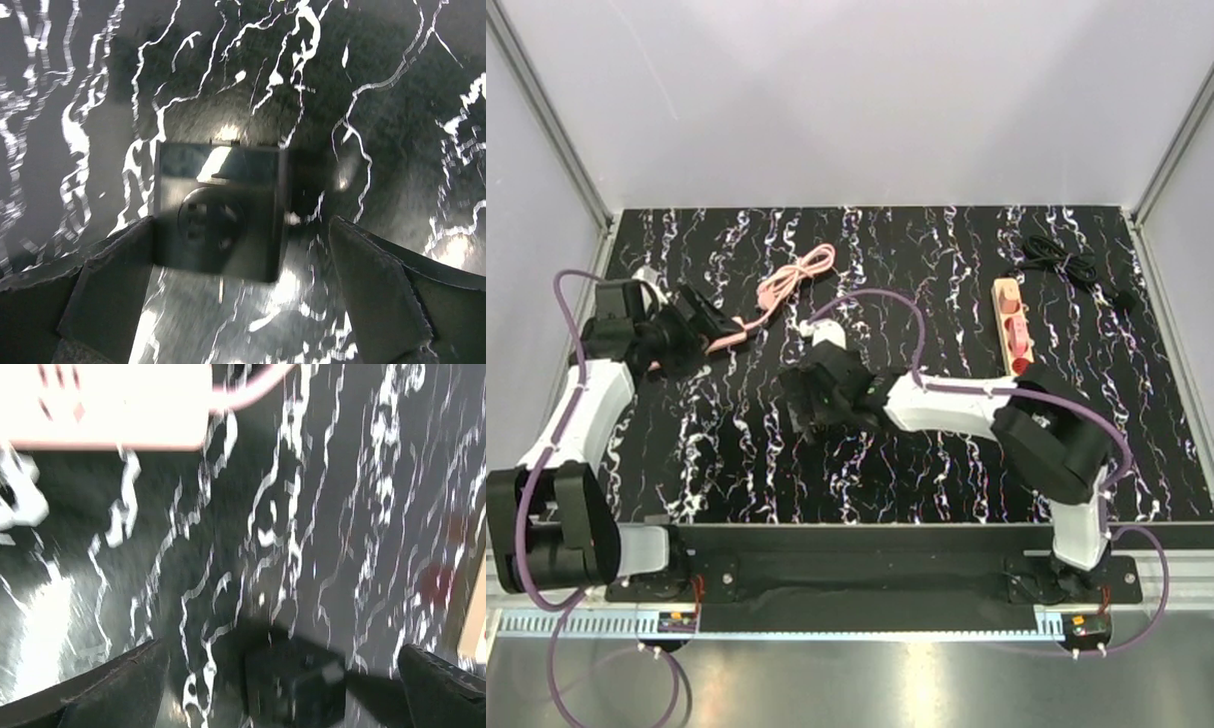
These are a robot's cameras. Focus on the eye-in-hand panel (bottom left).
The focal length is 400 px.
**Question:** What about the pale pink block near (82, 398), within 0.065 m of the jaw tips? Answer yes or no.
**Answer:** no

